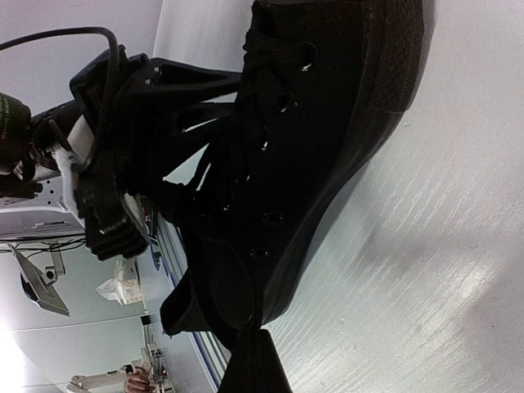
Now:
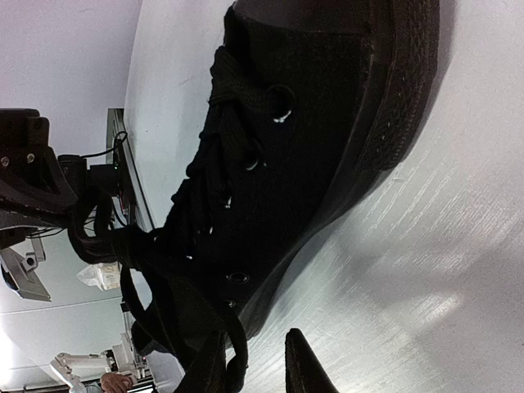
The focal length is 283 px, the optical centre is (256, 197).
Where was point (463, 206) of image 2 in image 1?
[464, 134]
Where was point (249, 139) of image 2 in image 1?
[281, 86]
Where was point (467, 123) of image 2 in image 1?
[455, 67]
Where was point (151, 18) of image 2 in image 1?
[169, 33]
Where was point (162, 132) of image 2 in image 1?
hidden
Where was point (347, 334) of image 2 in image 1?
[376, 283]
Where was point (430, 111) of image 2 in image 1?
[425, 65]
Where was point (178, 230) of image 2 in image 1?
[216, 185]
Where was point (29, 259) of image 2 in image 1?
[48, 273]
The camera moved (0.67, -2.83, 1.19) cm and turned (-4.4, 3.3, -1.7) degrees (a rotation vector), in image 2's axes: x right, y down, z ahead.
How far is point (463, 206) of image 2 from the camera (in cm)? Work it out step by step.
Same point in image 1: (464, 134)
Lens distortion: too large to triangulate
Depth ≈ 6.8 cm
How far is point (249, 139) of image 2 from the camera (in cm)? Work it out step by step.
Same point in image 1: (281, 86)
Lens distortion: too large to triangulate
Depth ≈ 7.6 cm
